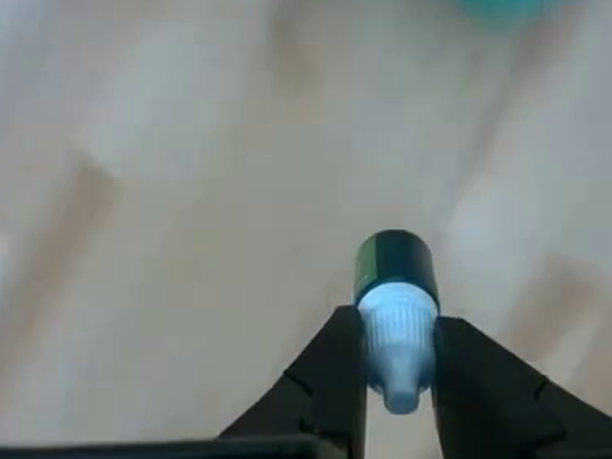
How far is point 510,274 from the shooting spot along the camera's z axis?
0.814 ft

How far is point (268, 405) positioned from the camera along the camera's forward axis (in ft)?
0.22

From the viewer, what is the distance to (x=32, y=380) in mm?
267

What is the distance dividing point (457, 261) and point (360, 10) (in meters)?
0.13

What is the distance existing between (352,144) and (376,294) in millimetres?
153

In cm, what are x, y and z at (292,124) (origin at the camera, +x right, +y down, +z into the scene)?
(-0.5, -4.9, 25.4)

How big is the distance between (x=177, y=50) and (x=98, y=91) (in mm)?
42

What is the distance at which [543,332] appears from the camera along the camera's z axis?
0.25m

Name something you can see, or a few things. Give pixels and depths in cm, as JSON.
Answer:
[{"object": "small food coloring bottle", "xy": [395, 322], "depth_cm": 10.1}]

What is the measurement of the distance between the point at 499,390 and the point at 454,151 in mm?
193

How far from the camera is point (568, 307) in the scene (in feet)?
0.81

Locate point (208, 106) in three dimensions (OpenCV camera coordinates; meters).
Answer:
(-0.045, -0.057, 0.256)

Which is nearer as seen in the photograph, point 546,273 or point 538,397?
point 538,397

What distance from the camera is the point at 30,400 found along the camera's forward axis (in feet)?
0.88

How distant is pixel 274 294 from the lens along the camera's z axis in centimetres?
25.7

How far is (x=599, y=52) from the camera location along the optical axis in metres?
0.24
